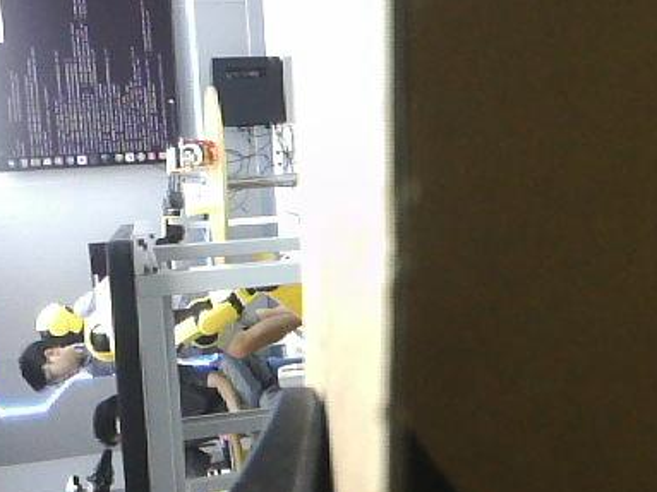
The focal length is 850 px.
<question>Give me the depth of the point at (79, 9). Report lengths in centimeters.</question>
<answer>682.9 centimeters</answer>
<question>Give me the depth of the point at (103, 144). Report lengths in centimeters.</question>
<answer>687.7 centimeters</answer>
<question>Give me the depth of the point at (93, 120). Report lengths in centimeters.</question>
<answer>686.2 centimeters</answer>
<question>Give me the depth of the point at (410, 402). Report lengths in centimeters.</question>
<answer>9.2 centimeters</answer>
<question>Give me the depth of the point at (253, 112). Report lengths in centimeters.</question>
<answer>709.1 centimeters</answer>
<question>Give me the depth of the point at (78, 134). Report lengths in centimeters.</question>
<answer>683.8 centimeters</answer>
